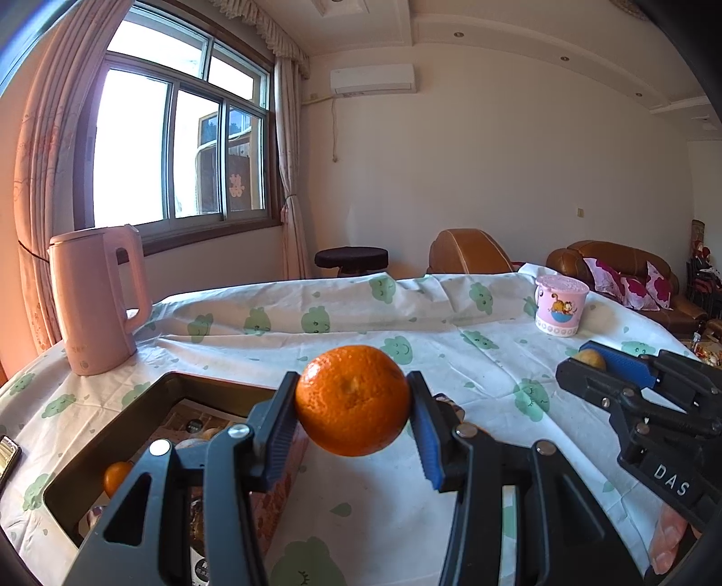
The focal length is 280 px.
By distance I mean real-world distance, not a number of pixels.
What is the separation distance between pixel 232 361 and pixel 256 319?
0.320 ft

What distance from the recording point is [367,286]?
45.4 centimetres

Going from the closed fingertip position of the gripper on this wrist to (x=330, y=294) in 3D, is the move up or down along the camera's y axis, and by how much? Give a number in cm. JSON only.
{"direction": "up", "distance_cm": 5.7}

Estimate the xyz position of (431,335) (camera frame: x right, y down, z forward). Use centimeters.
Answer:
(11.5, 4.0, 39.3)

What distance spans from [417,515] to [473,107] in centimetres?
285.3

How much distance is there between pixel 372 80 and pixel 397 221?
4.672 feet

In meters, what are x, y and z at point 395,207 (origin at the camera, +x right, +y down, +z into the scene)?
(0.384, -0.925, 2.392)

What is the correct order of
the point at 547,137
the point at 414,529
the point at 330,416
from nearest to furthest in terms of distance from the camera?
the point at 330,416
the point at 414,529
the point at 547,137

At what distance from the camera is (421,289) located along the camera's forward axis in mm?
453

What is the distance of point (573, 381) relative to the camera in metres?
0.11

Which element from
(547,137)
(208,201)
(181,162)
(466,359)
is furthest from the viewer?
(547,137)

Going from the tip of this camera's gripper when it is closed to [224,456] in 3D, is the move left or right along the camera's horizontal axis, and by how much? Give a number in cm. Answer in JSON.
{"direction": "left", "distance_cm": 3.5}

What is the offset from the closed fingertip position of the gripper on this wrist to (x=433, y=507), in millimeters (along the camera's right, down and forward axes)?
(54, 100, 15)

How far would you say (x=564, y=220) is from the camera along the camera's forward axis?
2.01m

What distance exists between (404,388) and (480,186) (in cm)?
259.3

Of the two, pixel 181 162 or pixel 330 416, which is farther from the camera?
pixel 181 162

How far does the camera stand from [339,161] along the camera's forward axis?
91.97 inches

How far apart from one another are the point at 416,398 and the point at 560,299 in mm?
395

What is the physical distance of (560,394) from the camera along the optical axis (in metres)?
0.23

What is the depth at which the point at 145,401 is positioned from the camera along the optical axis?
189mm

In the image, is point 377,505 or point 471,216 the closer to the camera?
point 377,505

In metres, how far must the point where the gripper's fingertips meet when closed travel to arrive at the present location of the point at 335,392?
0.04

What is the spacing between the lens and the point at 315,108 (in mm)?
2174

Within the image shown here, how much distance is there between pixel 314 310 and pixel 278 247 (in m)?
2.03

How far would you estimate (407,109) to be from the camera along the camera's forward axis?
202.6 cm

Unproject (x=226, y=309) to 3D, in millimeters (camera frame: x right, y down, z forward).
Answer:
(-204, 2, 413)

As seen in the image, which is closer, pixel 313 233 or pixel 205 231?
pixel 205 231
